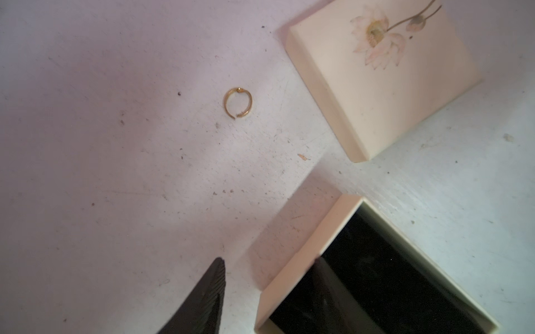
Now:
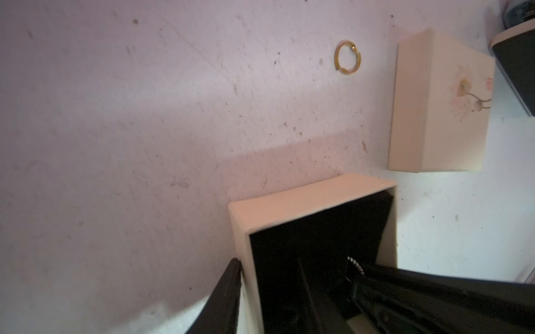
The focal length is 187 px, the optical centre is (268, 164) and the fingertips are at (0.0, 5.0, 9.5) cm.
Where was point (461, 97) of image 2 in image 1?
[380, 42]
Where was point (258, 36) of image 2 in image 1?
[161, 150]
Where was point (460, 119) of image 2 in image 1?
[396, 62]
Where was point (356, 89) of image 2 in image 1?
[263, 116]
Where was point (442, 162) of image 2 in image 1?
[403, 123]
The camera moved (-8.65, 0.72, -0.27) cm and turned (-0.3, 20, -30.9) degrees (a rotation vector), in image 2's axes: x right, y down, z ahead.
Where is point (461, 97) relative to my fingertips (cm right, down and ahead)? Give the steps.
Same point in image 1: (380, 42)
Lens distortion: small
Corrected for the turn = (380, 42) rotated by (0.3, -20, 30.9) degrees = (344, 108)
Shift in x = 344 - 461 = -117 px
Pixels from centre = 344 - 268 = 76 px
Depth = (focal length × move right - pixels from centre × move ahead) / shift = (187 × (-8.65) - 76 × (-0.27)) / (-117) = (-1617.55 - (-20.52)) / (-117) = -1597.03 / (-117) = 13.6 cm
Right of the camera ≈ 14.1 cm
Down from the camera ≈ -4.6 cm
From the fingertips = (right, down, depth) - fingertips = (14.1, -4.6, 13.6) - (0.0, 5.0, 9.5) = (14.1, -9.6, 4.1) cm
If I closed now, would that point be between the fingertips? no
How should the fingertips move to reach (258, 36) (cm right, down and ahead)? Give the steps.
Same point in image 1: (161, 150)
Lens distortion: small
Corrected for the turn = (161, 150) rotated by (0.3, -20, 30.9) degrees = (85, 54)
Shift in x = 85 - 258 = -173 px
Pixels from centre = 85 - 268 = -183 px
Depth = (focal length × move right - pixels from centre × move ahead) / shift = (187 × (-8.65) - (-183) × (-0.27)) / (-173) = (-1617.55 - 49.41) / (-173) = -1666.96 / (-173) = 9.6 cm
Right of the camera ≈ -0.5 cm
Down from the camera ≈ -6.2 cm
From the fingertips = (right, down, depth) - fingertips = (-0.5, -6.2, 9.6) - (0.0, 5.0, 9.5) = (-0.5, -11.2, 0.1) cm
If I closed now, would that point be between the fingertips? no
